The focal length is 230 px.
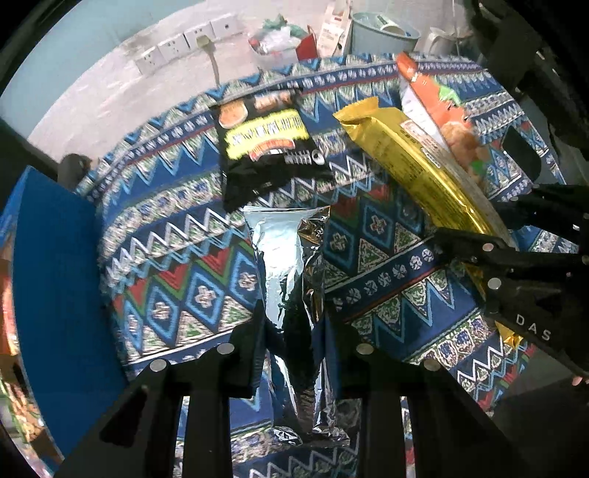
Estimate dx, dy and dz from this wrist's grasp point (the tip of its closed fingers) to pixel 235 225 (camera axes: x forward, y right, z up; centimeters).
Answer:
(3.7, -4.3, 5.2)

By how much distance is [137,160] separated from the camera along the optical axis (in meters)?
0.177

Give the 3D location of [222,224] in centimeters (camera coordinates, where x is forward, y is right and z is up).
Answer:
(16.7, -5.4, 1.8)

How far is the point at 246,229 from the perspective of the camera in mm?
167

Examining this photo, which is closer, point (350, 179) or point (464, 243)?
point (464, 243)

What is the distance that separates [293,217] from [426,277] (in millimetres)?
120

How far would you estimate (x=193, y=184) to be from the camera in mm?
175

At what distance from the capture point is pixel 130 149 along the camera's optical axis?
18.0cm

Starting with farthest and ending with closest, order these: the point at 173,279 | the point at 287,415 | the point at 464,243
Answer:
the point at 173,279
the point at 464,243
the point at 287,415

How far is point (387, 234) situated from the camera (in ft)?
0.551

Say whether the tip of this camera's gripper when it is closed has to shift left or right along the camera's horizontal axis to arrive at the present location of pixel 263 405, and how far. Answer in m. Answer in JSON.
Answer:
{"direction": "left", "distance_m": 0.021}

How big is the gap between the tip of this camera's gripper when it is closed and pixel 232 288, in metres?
0.049

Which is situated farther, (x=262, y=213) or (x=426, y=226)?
(x=426, y=226)

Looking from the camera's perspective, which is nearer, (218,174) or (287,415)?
(287,415)

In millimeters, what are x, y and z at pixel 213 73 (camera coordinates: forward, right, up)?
(569, -274, 598)

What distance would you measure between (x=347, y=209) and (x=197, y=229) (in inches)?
4.67

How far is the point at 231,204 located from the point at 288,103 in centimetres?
9.5

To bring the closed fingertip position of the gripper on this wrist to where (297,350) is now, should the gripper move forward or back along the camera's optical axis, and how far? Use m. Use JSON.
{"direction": "back", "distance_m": 0.037}

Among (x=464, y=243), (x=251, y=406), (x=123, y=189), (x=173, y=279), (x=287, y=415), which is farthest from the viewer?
(x=123, y=189)

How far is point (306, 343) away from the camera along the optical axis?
3.72 inches

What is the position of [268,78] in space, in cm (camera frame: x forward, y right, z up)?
(18.8, -2.6, 17.8)

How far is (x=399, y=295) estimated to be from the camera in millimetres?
154

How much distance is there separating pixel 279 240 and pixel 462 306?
0.159 meters

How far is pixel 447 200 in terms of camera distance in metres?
0.118

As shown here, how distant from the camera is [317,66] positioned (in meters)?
0.193

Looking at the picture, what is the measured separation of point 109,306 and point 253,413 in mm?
159

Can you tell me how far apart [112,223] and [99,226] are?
0.095 ft
